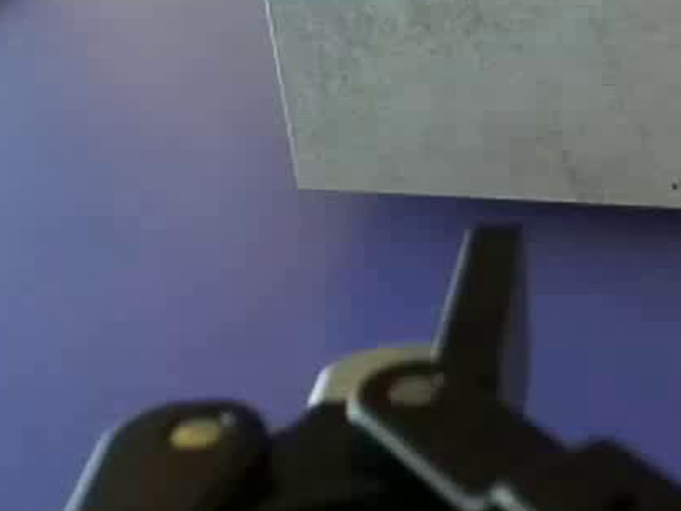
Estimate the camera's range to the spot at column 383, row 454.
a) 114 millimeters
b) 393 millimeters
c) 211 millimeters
a)
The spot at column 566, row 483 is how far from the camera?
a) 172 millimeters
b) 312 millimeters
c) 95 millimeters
c)
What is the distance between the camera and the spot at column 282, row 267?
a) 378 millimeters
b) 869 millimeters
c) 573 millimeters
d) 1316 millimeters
c)
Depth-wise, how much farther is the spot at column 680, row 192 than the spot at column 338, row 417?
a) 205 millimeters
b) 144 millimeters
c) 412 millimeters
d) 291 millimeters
c)
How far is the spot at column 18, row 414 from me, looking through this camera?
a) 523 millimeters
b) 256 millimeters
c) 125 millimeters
a)
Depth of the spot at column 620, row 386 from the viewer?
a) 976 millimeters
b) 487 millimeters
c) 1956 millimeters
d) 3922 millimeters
b)
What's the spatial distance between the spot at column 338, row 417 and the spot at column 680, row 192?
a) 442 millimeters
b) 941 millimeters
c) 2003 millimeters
a)
